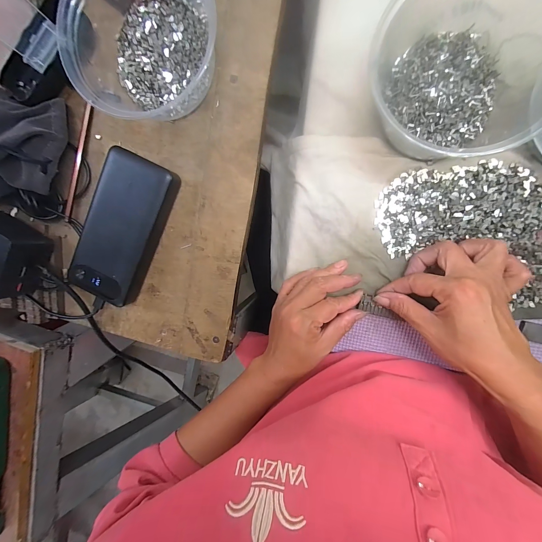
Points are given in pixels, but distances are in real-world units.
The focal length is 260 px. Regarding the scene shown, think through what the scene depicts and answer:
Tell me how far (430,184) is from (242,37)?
0.229 meters

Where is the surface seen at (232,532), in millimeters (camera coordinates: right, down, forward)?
(-20, 141, 143)

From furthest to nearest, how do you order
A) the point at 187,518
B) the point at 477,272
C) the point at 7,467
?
the point at 7,467 → the point at 477,272 → the point at 187,518

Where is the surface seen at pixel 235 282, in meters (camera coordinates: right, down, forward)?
(-0.038, 0.012, 0.287)

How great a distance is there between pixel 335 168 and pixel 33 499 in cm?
70.2

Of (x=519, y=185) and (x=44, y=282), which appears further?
(x=44, y=282)

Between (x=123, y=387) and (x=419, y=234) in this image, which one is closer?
(x=419, y=234)

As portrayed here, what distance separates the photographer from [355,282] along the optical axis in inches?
10.88

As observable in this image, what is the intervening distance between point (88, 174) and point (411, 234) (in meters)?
0.355

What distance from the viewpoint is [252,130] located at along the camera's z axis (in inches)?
10.33

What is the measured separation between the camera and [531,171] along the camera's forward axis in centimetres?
24.5

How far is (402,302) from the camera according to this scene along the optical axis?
25.3cm

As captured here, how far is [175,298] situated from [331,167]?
223 millimetres

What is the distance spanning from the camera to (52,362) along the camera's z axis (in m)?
0.420

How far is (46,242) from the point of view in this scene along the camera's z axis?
0.979ft

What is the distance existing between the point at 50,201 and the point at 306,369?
0.333m

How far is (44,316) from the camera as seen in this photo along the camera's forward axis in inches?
12.48

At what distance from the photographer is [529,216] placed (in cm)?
24.0

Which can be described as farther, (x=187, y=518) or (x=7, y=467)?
(x=7, y=467)

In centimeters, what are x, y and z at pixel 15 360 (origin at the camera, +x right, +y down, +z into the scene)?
(-37.5, 13.1, 38.9)

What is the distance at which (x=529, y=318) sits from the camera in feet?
0.874

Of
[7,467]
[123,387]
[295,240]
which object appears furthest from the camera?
[123,387]

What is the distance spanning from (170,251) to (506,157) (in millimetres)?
348
